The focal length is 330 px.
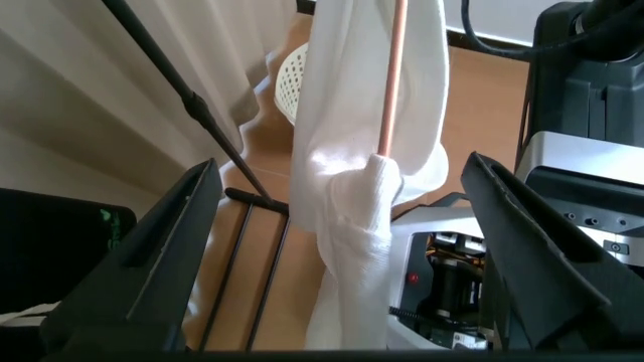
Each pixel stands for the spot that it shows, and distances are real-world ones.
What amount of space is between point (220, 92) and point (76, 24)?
22.97 inches

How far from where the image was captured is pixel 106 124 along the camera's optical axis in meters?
0.634

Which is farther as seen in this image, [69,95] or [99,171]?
[99,171]

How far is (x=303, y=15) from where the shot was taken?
1598mm

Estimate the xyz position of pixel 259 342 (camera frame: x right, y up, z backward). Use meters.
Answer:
(-0.222, -0.595, -1.177)

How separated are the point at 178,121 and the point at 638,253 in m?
0.975

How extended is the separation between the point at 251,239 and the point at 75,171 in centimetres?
72.5

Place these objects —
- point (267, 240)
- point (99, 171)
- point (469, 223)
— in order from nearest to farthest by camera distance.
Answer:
point (99, 171) < point (469, 223) < point (267, 240)

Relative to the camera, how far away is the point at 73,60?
1.734 ft

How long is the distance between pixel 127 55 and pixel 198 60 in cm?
25.2

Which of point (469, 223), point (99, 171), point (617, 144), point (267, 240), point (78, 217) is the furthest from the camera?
point (267, 240)

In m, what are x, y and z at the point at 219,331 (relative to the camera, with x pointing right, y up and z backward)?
(-0.372, -0.565, -1.198)

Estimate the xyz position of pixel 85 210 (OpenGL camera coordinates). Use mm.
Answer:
(-401, -54, -550)

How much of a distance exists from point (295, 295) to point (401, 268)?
0.442 metres

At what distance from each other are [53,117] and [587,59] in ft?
2.688

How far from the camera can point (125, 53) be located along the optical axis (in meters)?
0.638

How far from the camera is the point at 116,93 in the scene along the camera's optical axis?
24.99 inches

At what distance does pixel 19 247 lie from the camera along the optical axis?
1.261 ft

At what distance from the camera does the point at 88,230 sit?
54.3 centimetres

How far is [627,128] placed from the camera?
1.360ft

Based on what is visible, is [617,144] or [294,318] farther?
[294,318]

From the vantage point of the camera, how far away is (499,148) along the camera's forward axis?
1371mm

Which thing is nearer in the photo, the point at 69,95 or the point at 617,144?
the point at 617,144
